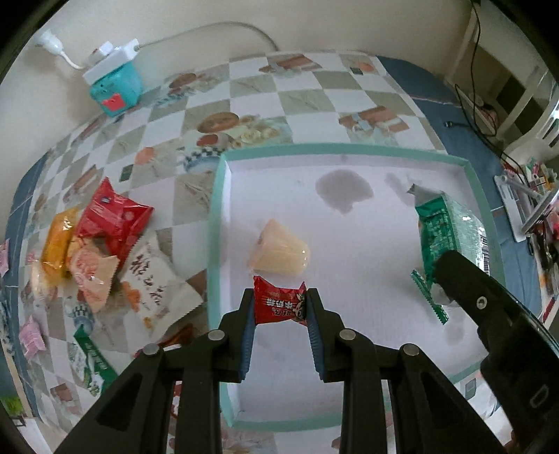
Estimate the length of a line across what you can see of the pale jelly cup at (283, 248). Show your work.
True size ≈ 3.3 cm
Edge pixels: (272, 274), (291, 232)
Size in the image = √((291 - 272)² + (274 - 232)²) = 46 px
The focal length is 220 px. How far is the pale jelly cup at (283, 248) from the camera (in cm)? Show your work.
Depth = focal length · true size / size in the image = 220 · 3.3 / 46 = 15.8 cm
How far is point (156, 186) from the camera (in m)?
0.205
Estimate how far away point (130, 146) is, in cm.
23.0
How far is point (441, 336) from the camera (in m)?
0.146
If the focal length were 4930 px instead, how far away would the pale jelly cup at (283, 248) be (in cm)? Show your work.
Depth = focal length · true size / size in the image = 4930 · 3.3 / 46 = 353.7 cm
